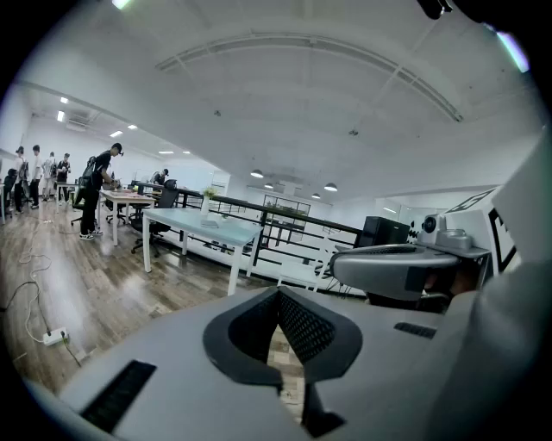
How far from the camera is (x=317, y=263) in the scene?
1515 mm

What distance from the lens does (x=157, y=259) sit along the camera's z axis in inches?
56.11

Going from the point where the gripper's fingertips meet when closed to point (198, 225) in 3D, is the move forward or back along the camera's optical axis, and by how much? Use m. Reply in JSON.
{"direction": "forward", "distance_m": 0.931}

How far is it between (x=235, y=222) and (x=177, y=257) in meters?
1.158

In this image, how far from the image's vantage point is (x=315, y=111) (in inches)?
82.15

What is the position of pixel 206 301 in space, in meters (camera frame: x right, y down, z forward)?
(-0.680, 0.798, 1.079)

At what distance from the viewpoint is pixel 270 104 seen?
2181 millimetres

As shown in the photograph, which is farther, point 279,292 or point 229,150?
point 229,150

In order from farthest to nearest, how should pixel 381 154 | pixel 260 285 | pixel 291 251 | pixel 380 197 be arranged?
1. pixel 380 197
2. pixel 381 154
3. pixel 291 251
4. pixel 260 285

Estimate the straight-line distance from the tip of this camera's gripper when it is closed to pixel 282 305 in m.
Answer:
0.021

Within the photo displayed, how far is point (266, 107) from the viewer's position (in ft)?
7.513

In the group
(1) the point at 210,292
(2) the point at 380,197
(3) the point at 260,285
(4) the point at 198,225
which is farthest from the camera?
(2) the point at 380,197

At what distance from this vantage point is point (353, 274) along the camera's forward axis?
9.2cm

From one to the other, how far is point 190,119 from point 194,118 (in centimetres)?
13.6

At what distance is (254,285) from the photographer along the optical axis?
62.34 inches

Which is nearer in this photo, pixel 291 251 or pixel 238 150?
pixel 291 251

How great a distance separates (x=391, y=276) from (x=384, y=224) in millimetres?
1479

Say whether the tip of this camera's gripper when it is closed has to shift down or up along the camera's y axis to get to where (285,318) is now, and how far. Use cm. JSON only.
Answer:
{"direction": "down", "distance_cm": 2.4}

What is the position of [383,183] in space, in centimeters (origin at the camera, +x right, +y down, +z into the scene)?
(329.6, -115.4, 321.5)

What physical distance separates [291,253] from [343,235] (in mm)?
1691

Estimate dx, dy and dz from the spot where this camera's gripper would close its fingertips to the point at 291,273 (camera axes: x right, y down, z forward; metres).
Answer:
(0.172, 0.510, 1.231)

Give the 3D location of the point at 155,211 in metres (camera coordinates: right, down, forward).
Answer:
(-1.241, -0.105, 1.067)

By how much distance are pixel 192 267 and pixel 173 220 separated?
928mm

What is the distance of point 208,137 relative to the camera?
3291 mm

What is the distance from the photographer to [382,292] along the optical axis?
0.076 metres

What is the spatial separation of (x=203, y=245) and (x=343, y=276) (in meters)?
2.560
